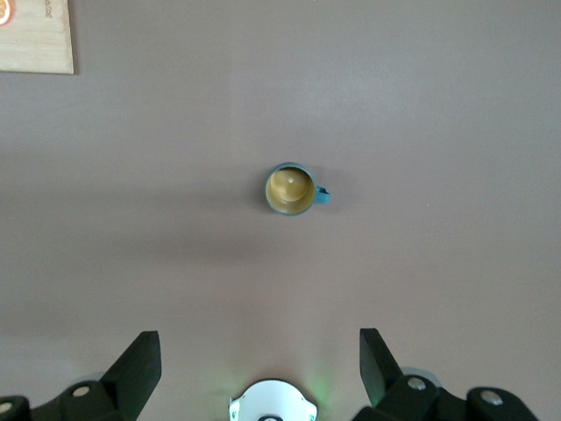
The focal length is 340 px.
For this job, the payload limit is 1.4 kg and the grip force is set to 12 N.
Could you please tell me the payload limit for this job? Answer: The payload limit is 1.4 kg.
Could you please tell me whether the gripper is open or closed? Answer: The gripper is open.
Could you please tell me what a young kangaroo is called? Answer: A young kangaroo is called a joey.
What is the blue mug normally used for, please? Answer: It is normally used for holding drinks.
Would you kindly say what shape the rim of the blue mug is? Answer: The rim is round.
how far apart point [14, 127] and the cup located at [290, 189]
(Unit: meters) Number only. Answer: 0.522
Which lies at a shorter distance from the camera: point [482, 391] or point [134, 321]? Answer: point [482, 391]
